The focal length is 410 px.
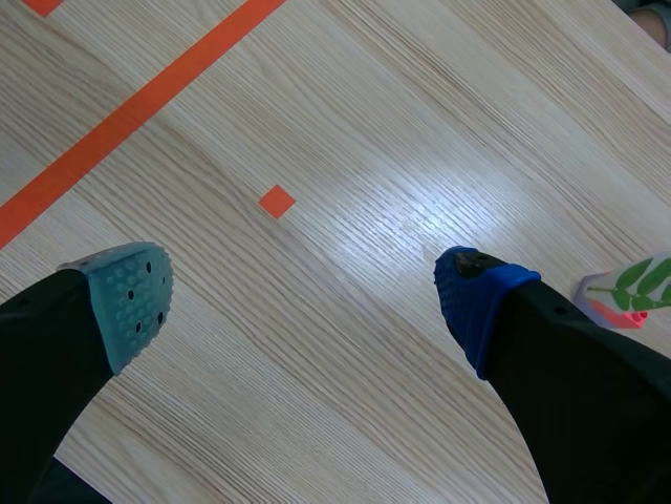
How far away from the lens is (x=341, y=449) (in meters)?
0.28

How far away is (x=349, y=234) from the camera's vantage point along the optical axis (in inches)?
12.27

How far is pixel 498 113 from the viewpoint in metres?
0.36

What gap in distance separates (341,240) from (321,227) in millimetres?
18

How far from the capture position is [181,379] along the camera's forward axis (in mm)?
266

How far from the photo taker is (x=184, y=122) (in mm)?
300

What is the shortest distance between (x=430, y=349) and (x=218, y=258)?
0.17 metres

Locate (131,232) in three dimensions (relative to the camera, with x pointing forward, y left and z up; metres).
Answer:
(0.277, 0.143, 0.012)

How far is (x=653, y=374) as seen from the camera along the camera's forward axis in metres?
0.06

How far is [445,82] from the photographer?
35.9 centimetres

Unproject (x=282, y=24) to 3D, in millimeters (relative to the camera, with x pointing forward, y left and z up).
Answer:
(335, 49, 185)

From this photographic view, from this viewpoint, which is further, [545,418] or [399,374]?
[399,374]

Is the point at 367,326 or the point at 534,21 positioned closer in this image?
the point at 367,326

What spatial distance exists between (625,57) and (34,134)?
53.3 centimetres

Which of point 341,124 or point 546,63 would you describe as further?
point 546,63

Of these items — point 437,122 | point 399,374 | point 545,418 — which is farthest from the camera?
point 437,122

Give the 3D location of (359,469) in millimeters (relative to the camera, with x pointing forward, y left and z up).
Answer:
(279, -12, -151)

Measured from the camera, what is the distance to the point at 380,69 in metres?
0.35

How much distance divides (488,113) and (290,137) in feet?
0.58

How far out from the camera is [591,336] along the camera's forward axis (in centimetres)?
6.9

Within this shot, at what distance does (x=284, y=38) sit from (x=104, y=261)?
29.7cm

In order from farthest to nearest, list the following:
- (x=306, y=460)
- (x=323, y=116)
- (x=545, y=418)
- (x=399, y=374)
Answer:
(x=323, y=116) > (x=399, y=374) > (x=306, y=460) > (x=545, y=418)

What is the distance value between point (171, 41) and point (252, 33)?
0.06 m
